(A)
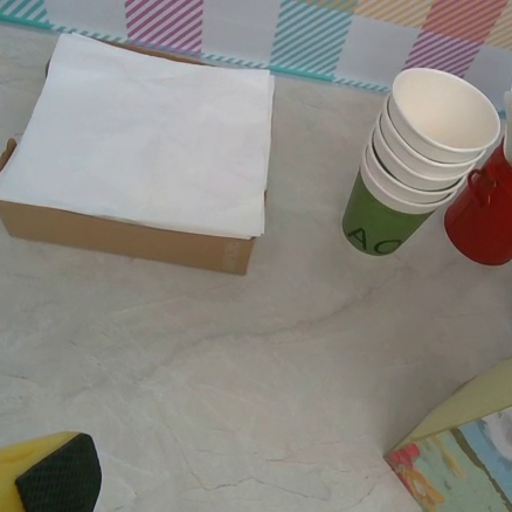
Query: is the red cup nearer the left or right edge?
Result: Right
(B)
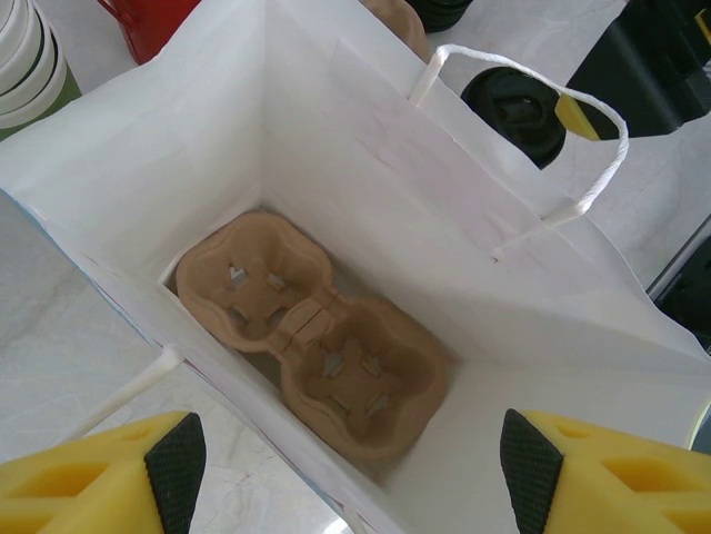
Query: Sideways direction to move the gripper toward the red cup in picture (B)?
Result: Left
